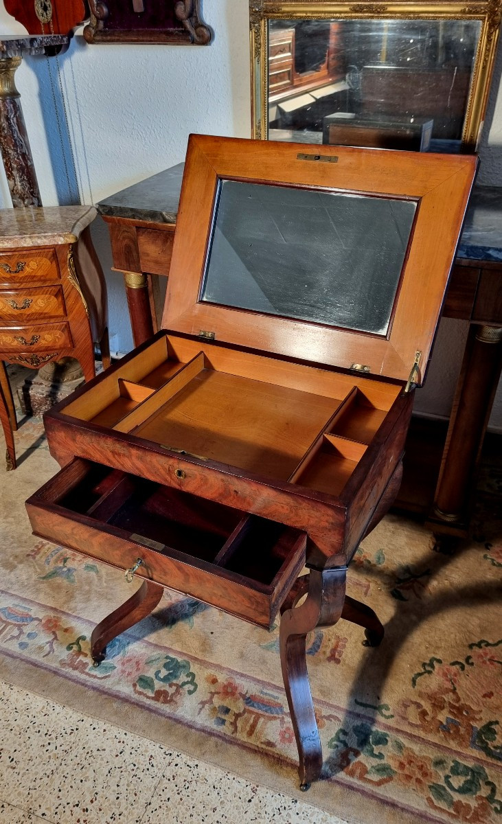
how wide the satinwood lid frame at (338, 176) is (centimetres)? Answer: That'd be about 46 centimeters.
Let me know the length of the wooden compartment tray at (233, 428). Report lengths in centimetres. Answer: Roughly 57 centimeters at its longest.
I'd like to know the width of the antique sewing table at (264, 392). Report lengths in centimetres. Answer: About 45 centimeters.
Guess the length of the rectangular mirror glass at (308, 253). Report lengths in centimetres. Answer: About 33 centimeters, I think.
